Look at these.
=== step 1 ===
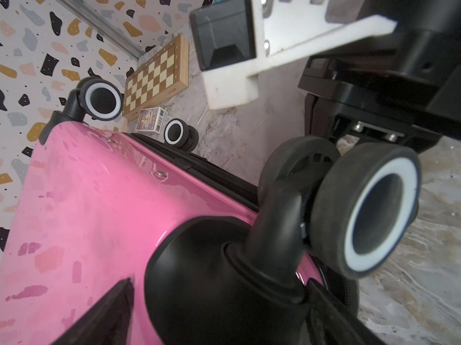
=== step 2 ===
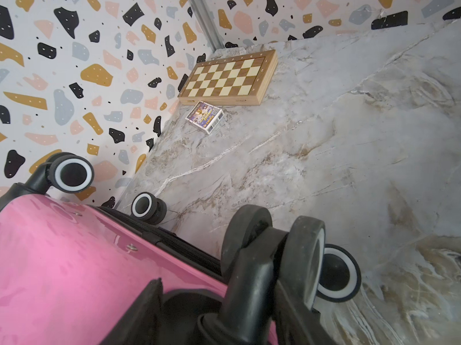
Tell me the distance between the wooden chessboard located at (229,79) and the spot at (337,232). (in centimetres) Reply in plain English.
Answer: It's about 37 cm.
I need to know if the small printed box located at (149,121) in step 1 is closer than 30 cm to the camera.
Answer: no
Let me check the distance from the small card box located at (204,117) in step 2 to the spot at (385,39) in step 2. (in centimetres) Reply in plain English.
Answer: Straight line: 37 cm.
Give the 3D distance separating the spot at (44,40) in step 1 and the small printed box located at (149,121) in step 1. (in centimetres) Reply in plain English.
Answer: It's about 32 cm.
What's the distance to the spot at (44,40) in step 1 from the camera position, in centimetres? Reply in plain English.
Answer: Its depth is about 46 cm.
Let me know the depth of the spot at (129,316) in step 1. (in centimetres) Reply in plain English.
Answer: Approximately 9 cm.
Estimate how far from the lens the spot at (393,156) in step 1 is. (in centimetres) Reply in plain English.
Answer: Maybe 8 cm.
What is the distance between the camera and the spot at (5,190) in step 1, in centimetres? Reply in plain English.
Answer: I'd estimate 38 cm.
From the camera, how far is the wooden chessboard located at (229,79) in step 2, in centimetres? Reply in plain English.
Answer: It's roughly 46 cm from the lens.
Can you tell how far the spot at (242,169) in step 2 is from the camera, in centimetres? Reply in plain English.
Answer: That's 37 cm.
